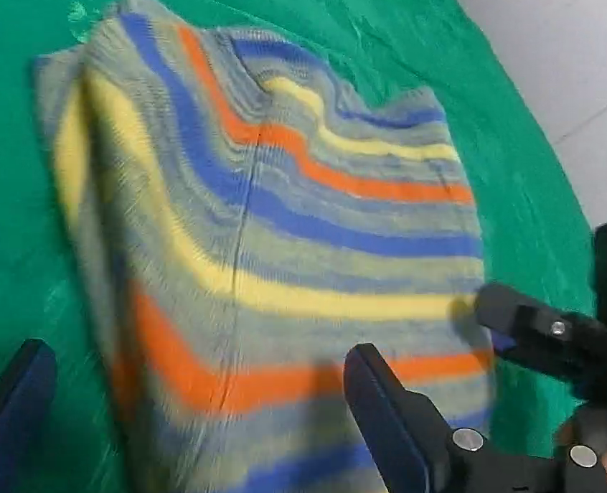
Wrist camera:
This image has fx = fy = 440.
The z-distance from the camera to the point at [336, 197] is nineteen centimetres.
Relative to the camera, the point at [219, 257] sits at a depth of thirteen centimetres.
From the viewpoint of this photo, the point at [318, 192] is eighteen centimetres away.
